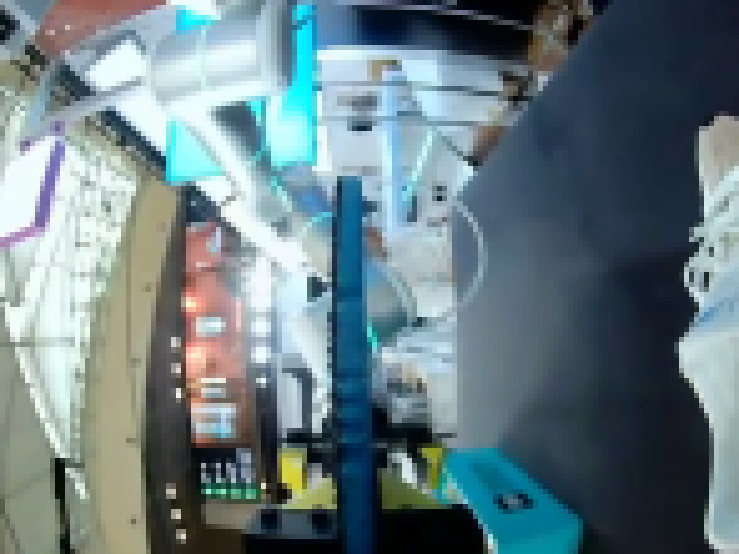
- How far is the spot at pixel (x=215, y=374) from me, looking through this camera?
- 604 centimeters
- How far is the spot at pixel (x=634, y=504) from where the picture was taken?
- 25 centimeters
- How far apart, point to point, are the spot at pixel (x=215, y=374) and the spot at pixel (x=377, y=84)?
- 597 centimeters
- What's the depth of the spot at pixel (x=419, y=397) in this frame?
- 259 centimeters
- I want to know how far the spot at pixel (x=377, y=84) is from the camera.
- 164 centimeters
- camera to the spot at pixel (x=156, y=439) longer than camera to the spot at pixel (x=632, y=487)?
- yes
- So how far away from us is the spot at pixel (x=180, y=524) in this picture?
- 474 centimeters
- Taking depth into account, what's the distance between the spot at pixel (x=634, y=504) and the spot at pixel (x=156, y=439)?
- 652 centimeters
